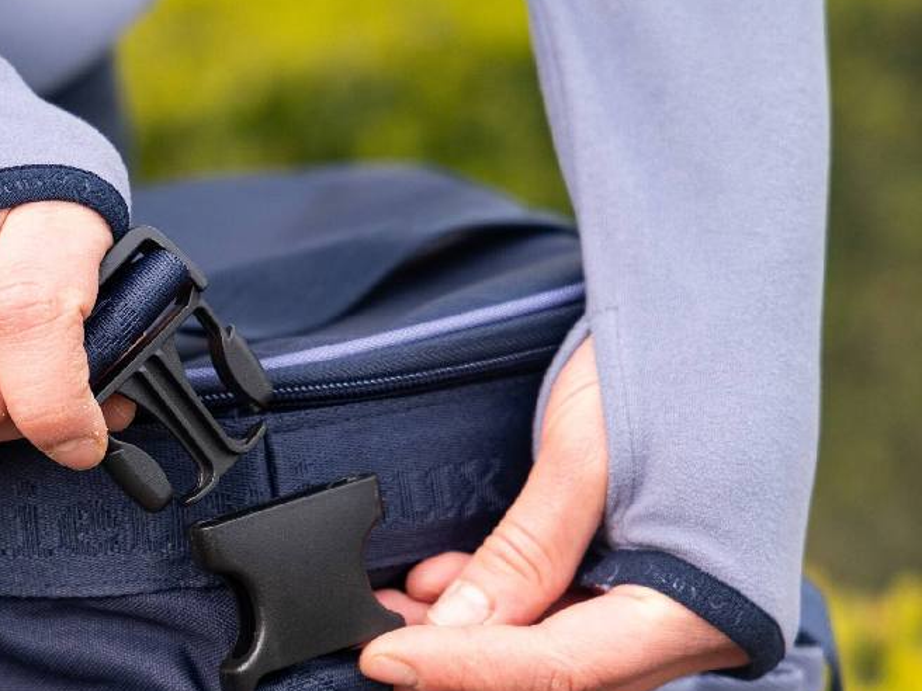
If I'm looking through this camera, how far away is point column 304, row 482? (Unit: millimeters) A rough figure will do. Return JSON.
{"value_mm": 903}
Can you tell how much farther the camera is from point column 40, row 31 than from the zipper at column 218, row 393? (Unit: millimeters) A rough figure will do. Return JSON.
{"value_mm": 165}
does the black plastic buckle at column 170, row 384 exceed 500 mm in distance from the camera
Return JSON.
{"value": true}
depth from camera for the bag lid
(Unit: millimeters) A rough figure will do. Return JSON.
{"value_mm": 975}
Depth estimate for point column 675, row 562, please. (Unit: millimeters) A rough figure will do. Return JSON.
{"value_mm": 894}
